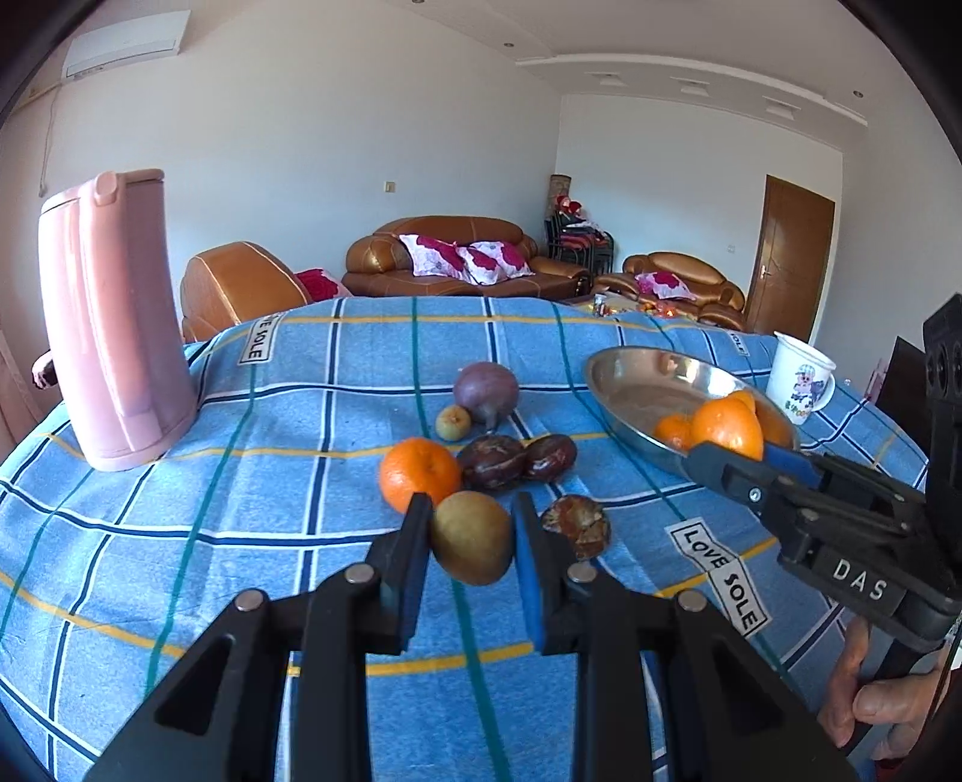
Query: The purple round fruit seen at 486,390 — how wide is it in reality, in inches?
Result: approx. 2 in
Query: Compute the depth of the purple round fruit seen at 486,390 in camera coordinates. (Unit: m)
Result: approx. 0.28 m
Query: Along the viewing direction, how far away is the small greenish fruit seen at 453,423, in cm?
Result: approx. 27 cm
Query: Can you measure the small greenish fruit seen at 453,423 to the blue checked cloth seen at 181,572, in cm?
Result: approx. 21 cm
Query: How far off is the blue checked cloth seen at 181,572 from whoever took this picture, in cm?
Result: approx. 14 cm
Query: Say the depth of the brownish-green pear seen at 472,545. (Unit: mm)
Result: approx. 101 mm
